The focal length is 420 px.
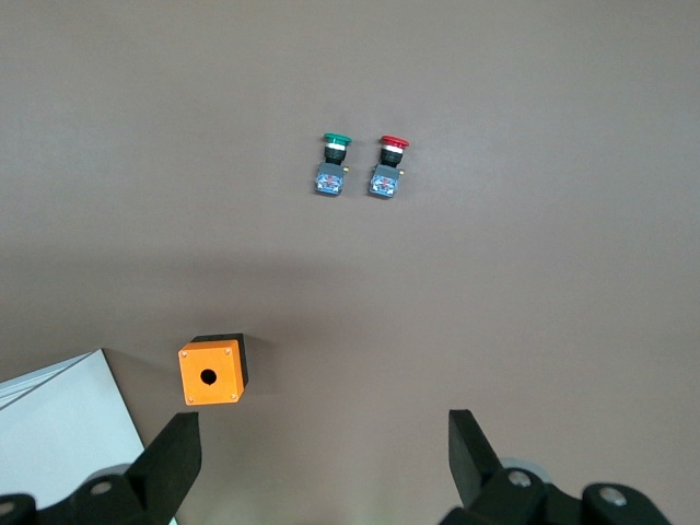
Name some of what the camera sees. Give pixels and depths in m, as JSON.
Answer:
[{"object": "cabinet", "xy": [59, 421], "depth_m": 0.499}]

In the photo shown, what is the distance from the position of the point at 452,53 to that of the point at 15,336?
29.11 inches

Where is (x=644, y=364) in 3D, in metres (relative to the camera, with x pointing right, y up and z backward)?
(0.439, -0.151, -0.630)

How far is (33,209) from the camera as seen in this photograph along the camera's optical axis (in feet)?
1.932

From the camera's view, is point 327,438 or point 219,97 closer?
point 219,97

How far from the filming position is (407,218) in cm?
59.4

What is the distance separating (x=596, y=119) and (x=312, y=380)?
544 millimetres

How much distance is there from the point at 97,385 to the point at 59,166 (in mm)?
308

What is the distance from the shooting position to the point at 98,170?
582 millimetres

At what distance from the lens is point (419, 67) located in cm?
56.3

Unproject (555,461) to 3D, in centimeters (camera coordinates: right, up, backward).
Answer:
(31.6, -30.7, -65.5)

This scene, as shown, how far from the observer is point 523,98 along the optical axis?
570mm

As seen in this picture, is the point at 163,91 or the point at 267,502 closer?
the point at 163,91

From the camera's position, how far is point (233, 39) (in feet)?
1.825

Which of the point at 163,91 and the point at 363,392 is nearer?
the point at 163,91

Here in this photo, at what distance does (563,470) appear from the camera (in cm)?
65.8

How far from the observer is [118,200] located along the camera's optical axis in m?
0.589

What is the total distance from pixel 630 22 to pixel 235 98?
0.534 meters
